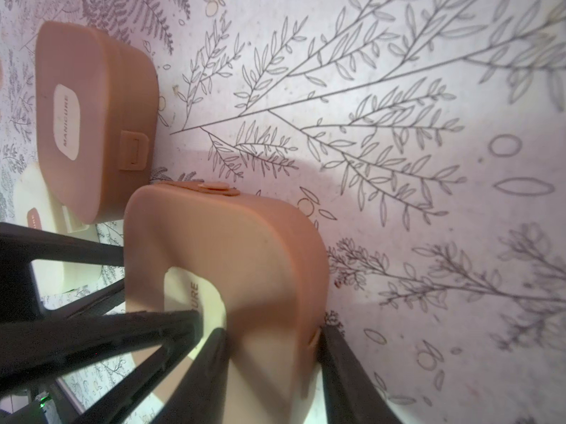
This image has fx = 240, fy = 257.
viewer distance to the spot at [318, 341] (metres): 0.093
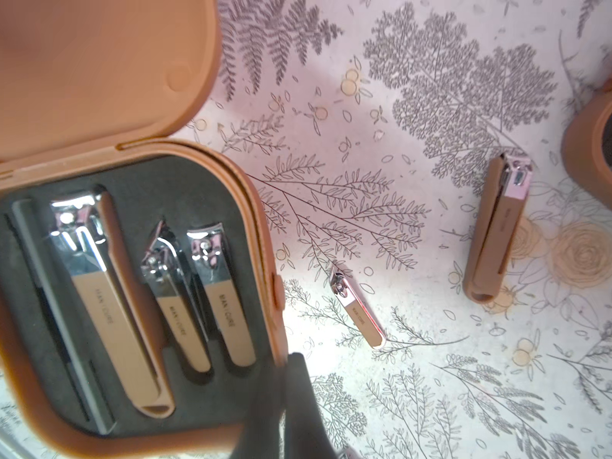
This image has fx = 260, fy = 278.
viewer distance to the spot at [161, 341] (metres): 0.094
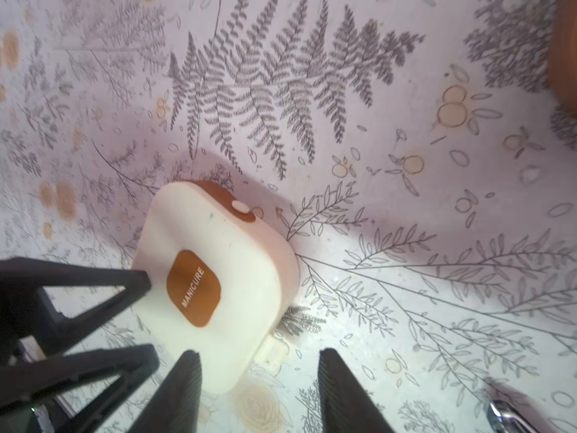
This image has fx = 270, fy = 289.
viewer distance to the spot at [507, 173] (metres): 0.124
